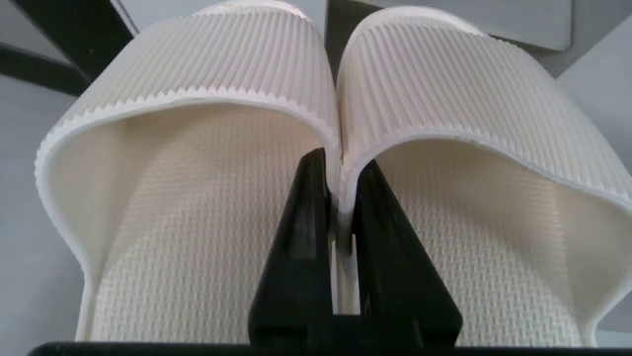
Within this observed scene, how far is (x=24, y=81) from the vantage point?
583 mm

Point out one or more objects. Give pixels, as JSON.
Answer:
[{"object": "white slippers", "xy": [197, 227]}]

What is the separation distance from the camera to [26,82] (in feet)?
1.915
